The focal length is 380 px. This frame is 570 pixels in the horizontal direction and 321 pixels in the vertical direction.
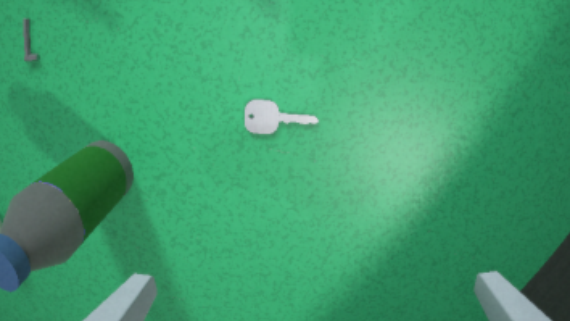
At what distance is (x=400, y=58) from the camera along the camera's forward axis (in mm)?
265

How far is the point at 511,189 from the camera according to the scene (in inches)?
11.88

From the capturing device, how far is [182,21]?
0.259 m

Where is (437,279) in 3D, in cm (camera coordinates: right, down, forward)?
(14.4, 11.9, 33.6)

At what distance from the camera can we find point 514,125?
0.280 m

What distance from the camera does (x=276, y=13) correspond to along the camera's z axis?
0.839 feet

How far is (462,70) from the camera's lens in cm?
26.6

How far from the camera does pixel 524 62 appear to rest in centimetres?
26.1

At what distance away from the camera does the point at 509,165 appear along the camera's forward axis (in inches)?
11.56

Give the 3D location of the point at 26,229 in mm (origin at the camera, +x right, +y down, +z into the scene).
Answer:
(-146, 44, 180)
